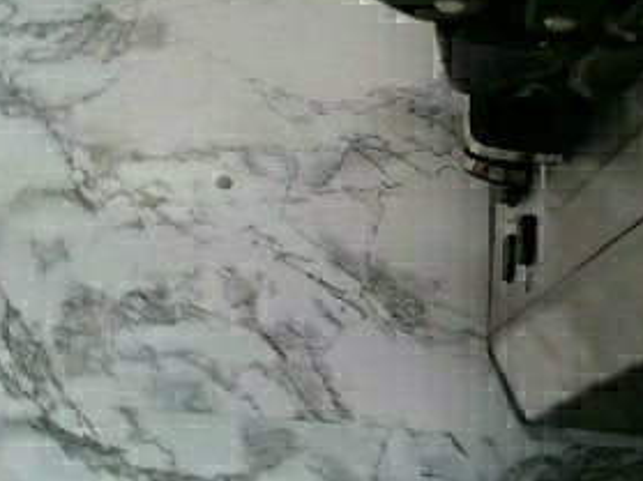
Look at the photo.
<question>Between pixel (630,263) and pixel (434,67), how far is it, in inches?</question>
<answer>In the real scene, pixel (434,67) and pixel (630,263) are separated by 6.9 inches, point to point.</answer>
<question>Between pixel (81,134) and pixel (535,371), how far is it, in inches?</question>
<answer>In the real scene, pixel (535,371) and pixel (81,134) are separated by 7.3 inches, point to point.</answer>
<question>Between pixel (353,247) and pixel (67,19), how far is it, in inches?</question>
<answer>In the real scene, pixel (67,19) and pixel (353,247) are separated by 5.8 inches, point to point.</answer>
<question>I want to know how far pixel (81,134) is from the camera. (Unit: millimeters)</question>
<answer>Pixel (81,134) appears at a camera distance of 279 millimeters.</answer>
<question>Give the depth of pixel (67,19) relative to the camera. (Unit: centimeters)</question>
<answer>The depth of pixel (67,19) is 29.7 centimeters.</answer>
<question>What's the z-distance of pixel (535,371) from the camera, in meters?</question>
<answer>The distance between the lens and pixel (535,371) is 0.205 meters.</answer>
